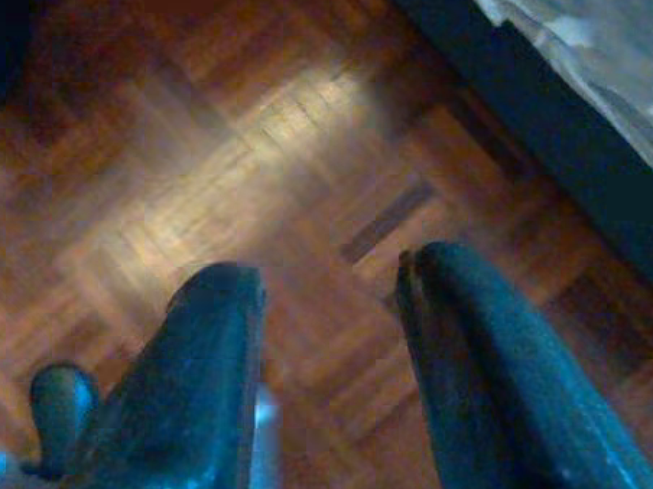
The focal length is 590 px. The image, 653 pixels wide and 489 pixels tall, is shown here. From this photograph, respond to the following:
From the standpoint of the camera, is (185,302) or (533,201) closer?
(185,302)

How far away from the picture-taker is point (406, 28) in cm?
66.3

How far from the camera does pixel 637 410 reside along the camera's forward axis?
0.68 metres

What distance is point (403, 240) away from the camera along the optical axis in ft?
2.17

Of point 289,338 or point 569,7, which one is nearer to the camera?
point 569,7

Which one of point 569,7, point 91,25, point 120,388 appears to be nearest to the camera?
point 120,388

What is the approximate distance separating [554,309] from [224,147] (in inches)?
16.50

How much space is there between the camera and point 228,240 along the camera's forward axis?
66.5cm

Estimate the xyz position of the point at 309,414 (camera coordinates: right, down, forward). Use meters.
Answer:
(-0.019, 0.196, 0.675)

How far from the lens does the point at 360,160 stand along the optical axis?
2.173 ft

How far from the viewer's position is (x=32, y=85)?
26.10 inches

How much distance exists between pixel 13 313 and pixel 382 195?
0.44 metres

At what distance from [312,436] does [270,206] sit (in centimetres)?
26.7

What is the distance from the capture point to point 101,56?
66.3 centimetres

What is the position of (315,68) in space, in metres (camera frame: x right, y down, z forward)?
(-0.012, -0.200, 0.664)

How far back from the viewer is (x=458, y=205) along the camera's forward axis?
66.6 cm

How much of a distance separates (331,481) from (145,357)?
0.66 m
